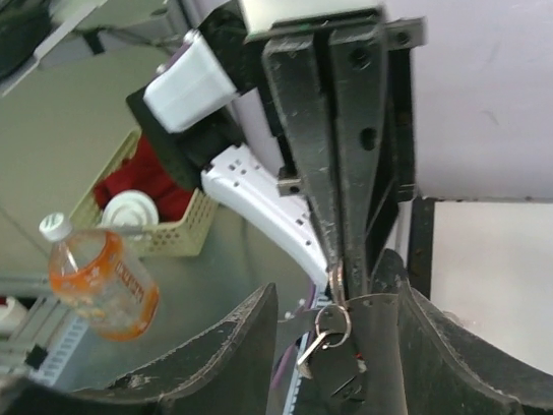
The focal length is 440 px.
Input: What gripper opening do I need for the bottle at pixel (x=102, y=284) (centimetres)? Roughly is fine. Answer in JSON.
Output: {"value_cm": 10}
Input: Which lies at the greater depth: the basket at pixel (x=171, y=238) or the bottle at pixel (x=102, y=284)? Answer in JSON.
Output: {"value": "basket"}
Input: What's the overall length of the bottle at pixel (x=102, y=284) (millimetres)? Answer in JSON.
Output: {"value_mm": 193}
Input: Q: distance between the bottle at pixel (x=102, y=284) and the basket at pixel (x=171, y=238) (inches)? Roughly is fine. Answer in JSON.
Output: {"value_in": 6}
